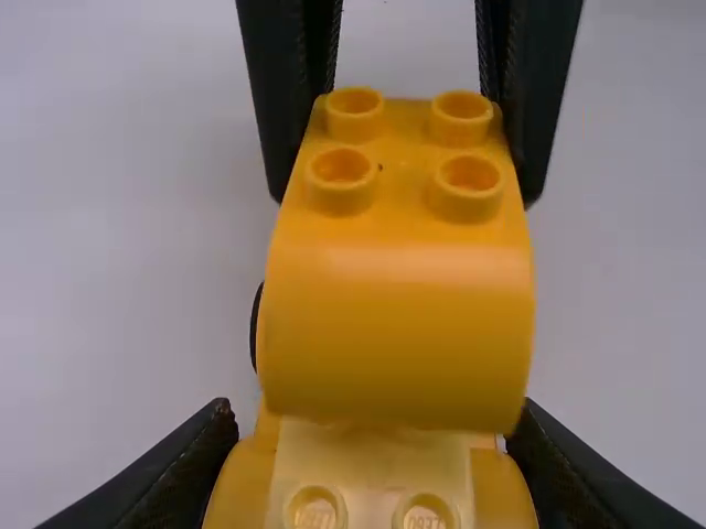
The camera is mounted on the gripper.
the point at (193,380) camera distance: 5 inches
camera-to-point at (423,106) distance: 3 inches
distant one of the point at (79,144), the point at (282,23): The point at (79,144)
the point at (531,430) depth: 3 inches
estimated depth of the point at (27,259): 6 inches
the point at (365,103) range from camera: 3 inches
